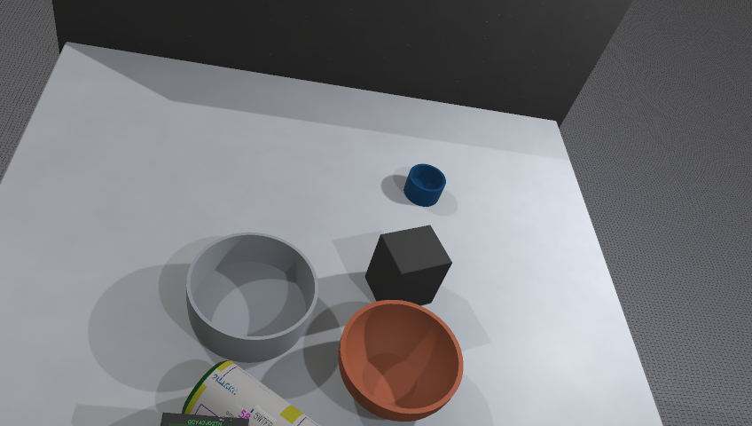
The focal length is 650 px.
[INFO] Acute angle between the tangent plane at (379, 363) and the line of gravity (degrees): 90
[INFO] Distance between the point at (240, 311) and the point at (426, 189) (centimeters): 29.2
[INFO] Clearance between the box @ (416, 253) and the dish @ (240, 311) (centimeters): 7.5
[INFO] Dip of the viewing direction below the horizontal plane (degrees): 46
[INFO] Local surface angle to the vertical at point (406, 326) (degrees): 27
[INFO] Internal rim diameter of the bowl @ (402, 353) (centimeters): 11.5
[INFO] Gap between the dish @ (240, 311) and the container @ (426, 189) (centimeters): 20.6
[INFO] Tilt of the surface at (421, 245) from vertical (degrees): 90
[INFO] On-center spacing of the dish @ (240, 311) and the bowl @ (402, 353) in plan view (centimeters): 16.5
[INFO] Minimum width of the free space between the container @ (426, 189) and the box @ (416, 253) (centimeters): 10.4
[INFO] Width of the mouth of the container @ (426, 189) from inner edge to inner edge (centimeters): 4.4
